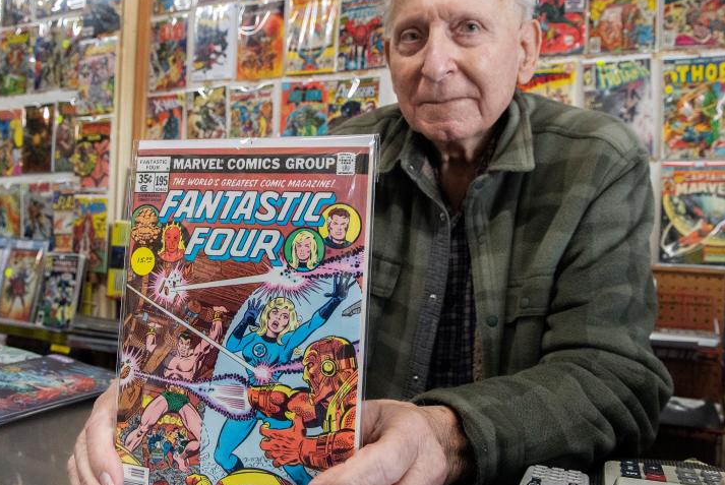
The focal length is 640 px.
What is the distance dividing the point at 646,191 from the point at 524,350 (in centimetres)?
31

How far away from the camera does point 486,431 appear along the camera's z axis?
652mm

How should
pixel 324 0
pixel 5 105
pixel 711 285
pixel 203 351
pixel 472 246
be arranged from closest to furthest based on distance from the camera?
pixel 203 351 < pixel 472 246 < pixel 711 285 < pixel 324 0 < pixel 5 105

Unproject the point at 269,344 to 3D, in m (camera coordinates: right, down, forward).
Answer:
(-0.07, 0.08, 0.50)

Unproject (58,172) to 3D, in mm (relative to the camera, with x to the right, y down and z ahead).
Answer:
(-1120, -259, 2301)

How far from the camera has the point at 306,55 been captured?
191cm

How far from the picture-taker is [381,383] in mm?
1043

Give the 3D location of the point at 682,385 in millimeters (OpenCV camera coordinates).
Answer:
(682, 306, 1432)

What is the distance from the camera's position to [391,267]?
3.46 ft

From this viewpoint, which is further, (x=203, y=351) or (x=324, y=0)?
(x=324, y=0)

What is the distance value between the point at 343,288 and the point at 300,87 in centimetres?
152

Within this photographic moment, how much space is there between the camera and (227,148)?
0.54 metres

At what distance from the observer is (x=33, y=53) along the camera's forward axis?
2.37m

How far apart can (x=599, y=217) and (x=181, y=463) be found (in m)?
0.68

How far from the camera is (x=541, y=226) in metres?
1.00

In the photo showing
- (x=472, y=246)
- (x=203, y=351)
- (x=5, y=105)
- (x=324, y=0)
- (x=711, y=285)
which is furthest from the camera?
(x=5, y=105)

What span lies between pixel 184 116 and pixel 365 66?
646mm

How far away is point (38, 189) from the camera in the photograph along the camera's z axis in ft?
7.68

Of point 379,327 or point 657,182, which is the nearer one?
point 379,327

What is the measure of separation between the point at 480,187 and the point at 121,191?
4.99ft

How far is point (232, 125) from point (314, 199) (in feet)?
5.23

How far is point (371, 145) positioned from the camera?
50 centimetres

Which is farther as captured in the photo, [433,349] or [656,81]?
[656,81]
